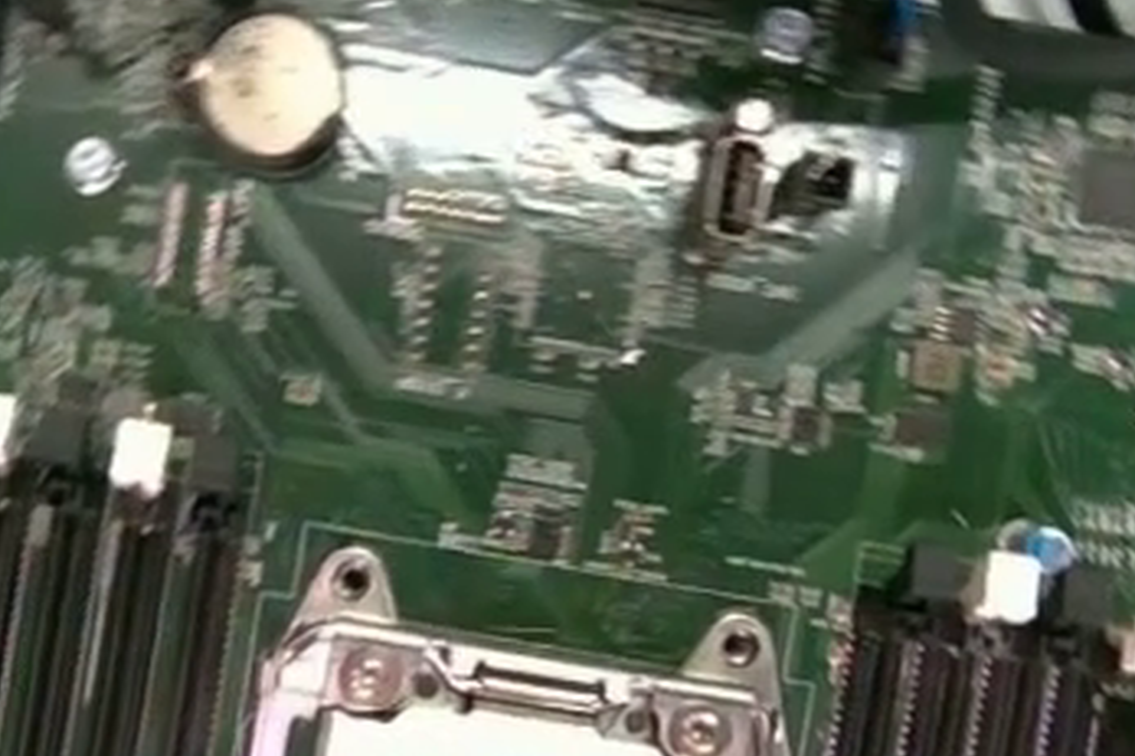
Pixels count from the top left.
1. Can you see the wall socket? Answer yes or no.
no
2. Can the hand, opened 1 centimetre, get around the coin battery? Answer yes or no.
no
3. Give the pixel coordinates of the metal-framed socket.
[345, 695]
